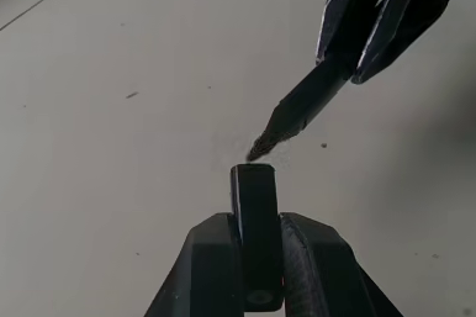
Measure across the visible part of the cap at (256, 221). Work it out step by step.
Actual size: about 3.1 cm
Opposite edges: (250, 162), (267, 311)
Size in the image = sqrt((267 - 250)^2 + (311 - 162)^2) = 150 px
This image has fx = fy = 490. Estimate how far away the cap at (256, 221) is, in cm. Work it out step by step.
Distance = focal length * actual size / size in the image = 490 * 3.1 / 150 = 10.1 cm
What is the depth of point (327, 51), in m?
0.160
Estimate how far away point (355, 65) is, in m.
0.161
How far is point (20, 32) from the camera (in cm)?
26.2
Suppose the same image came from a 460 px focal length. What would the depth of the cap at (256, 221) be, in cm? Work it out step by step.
Distance = focal length * actual size / size in the image = 460 * 3.1 / 150 = 9.5 cm
